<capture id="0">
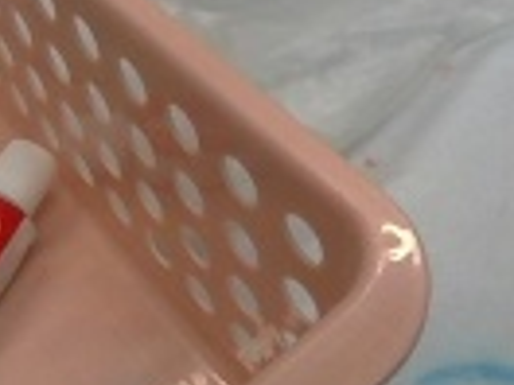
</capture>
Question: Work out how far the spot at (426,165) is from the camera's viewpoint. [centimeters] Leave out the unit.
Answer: 22.1

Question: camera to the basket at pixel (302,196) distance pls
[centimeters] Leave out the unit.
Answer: 11.9

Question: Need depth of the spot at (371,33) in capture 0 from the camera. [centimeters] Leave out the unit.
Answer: 25.4

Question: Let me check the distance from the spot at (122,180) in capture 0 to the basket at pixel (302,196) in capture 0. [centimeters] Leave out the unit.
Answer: 6.8

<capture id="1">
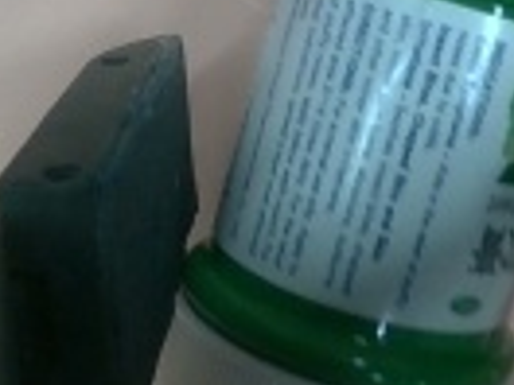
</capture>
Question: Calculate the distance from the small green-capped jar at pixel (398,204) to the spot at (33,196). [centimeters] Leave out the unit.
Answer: 3.2

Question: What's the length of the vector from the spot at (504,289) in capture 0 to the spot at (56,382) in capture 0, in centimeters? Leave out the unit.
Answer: 10.2

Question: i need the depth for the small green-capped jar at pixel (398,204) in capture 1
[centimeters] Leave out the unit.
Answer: 7.7

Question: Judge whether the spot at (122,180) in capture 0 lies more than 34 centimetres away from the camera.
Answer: no

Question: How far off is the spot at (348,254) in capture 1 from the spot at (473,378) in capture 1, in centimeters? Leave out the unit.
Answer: 1.9

